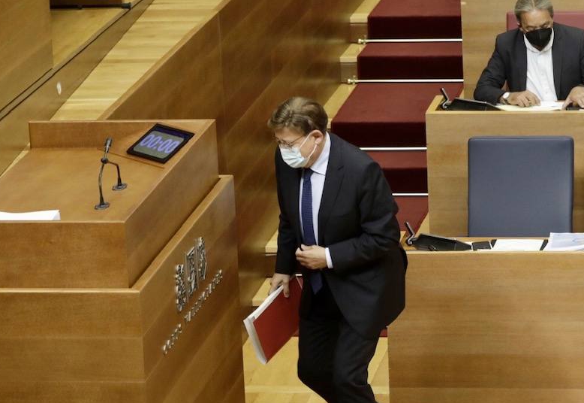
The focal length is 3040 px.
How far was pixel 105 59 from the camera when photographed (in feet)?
35.9

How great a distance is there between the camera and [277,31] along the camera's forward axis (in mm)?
10882

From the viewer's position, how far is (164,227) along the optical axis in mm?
5677

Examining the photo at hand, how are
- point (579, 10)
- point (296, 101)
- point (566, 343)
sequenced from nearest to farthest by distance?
point (296, 101)
point (566, 343)
point (579, 10)

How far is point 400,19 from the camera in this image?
1284 centimetres

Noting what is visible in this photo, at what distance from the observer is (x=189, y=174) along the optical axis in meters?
6.03

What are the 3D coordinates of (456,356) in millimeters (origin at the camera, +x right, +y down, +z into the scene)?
(474, 446, 8724)

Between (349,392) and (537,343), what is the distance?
1656mm

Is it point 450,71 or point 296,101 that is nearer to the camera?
point 296,101

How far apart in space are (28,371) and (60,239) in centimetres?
24

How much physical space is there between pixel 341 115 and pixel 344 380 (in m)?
4.82

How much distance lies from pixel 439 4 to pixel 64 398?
25.7ft

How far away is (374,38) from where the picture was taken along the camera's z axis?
1302 cm

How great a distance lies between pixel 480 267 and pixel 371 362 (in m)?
1.11

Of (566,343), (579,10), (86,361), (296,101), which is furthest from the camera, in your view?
(579,10)

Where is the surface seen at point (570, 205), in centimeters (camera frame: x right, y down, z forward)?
(85, 1, 920)

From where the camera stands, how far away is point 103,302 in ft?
17.2

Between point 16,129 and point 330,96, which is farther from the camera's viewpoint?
point 330,96

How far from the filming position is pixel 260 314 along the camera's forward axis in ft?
22.8

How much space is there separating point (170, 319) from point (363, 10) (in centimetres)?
775

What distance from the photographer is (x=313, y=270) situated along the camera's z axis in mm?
7081

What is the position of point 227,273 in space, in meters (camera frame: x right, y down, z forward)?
(-0.14, 0.15, 6.42)

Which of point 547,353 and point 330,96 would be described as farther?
point 330,96
